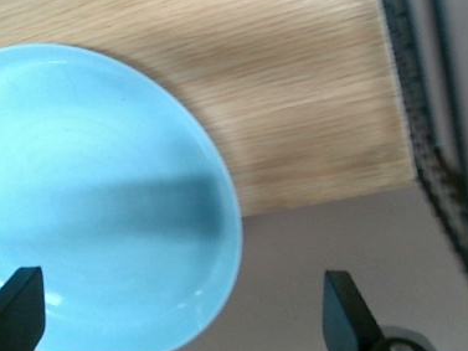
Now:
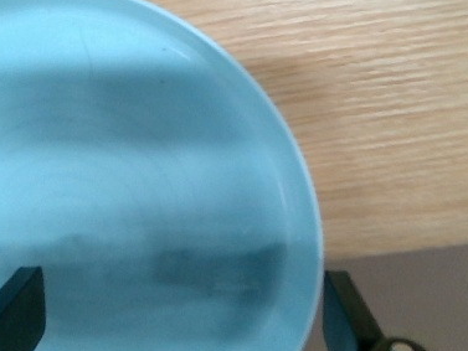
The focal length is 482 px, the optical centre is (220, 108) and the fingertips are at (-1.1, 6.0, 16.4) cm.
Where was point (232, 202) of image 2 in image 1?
[176, 168]
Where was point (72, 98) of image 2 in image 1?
[66, 116]
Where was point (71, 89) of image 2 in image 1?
[64, 111]
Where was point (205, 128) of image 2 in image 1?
[155, 129]
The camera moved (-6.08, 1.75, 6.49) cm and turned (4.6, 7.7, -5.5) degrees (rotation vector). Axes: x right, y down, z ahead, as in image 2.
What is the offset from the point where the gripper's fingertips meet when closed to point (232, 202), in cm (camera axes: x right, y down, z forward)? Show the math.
In image 1: (176, 168)
Lens distortion: small
With the camera's turn undone = (176, 168) rotated by (-4.6, -7.7, 5.5) degrees = (101, 202)
Shift in x = 101 − 232 = -131 px
Pixels from centre = 101 − 220 = -119 px
Depth = (focal length × move right − pixels from centre × move ahead) ÷ shift = (482 × (-6.08) − (-119) × 6.49) ÷ (-131) = (-2930.56 − (-772.31)) ÷ (-131) = -2158.25 ÷ (-131) = 16.5 cm
Right of the camera = (x − centre x) × depth ÷ focal length = (232 − 220) × 16.5 ÷ 482 = 0.4 cm
Down from the camera = (y − centre y) × depth ÷ focal length = (202 − 108) × 16.5 ÷ 482 = 3.2 cm
From the fingertips = (right, down, depth) − fingertips = (0.4, 3.2, 16.5) − (-1.1, 6.0, 16.4) = (1.5, -2.8, 0.1) cm
Is that point where the fingertips would close? no
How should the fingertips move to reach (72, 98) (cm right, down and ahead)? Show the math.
In image 1: (66, 116)
Lens distortion: small
With the camera's turn undone = (66, 116) rotated by (-4.6, -7.7, 5.5) degrees = (-12, 137)
Shift in x = -12 − 72 = -84 px
Pixels from centre = -12 − 220 = -232 px
Depth = (focal length × move right − pixels from centre × move ahead) ÷ shift = (482 × (-6.08) − (-232) × 6.49) ÷ (-84) = (-2930.56 − (-1505.68)) ÷ (-84) = -1424.88 ÷ (-84) = 17.0 cm
Right of the camera = (x − centre x) × depth ÷ focal length = (72 − 220) × 17.0 ÷ 482 = -5.2 cm
Down from the camera = (y − centre y) × depth ÷ focal length = (98 − 108) × 17.0 ÷ 482 = -0.4 cm
From the fingertips = (right, down, depth) − fingertips = (-5.2, -0.4, 17.0) − (-1.1, 6.0, 16.4) = (-4.1, -6.4, 0.6) cm
Is that point where the fingertips would close? no
